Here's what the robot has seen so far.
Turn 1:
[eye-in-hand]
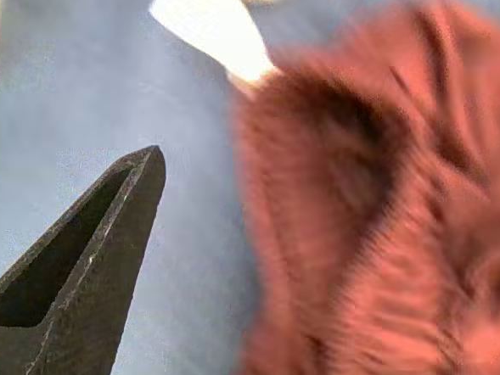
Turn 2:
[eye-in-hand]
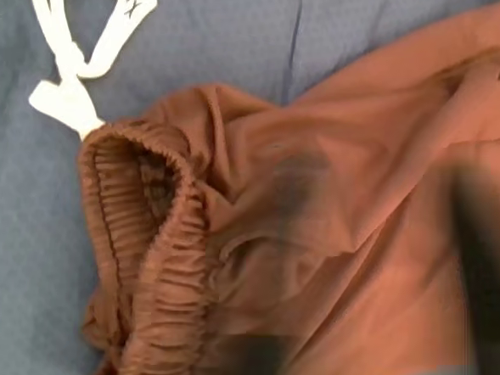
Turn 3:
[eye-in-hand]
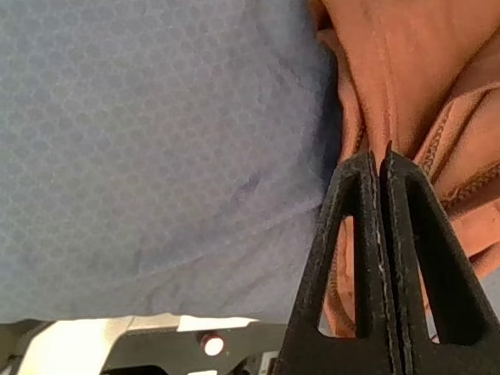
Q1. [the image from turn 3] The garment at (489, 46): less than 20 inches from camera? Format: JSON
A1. {"estimate": true}

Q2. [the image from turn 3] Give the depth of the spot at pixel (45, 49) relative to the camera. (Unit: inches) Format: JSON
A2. {"estimate_in": 9.7}

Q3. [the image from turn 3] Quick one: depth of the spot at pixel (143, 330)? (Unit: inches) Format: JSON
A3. {"estimate_in": 27.7}

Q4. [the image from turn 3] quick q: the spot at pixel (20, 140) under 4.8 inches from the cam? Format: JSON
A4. {"estimate": false}

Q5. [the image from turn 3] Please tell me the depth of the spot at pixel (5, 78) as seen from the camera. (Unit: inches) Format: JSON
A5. {"estimate_in": 9.7}

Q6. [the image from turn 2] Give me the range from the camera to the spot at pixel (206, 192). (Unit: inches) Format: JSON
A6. {"estimate_in": 11.4}

